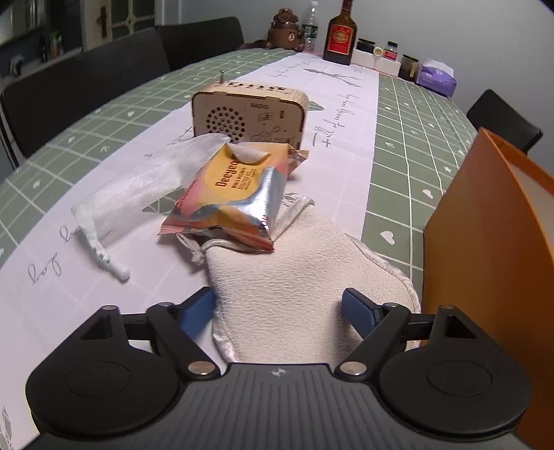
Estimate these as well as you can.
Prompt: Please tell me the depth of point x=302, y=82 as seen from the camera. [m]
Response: Estimated at 0.49 m.

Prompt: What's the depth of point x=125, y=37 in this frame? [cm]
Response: Somewhere near 38 cm.

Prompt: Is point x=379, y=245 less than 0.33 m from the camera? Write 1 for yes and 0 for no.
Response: 1

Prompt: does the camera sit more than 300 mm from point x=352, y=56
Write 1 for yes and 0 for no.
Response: 1

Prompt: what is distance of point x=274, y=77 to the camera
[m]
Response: Estimated at 0.50 m.

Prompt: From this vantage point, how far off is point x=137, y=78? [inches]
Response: That's 17 in.

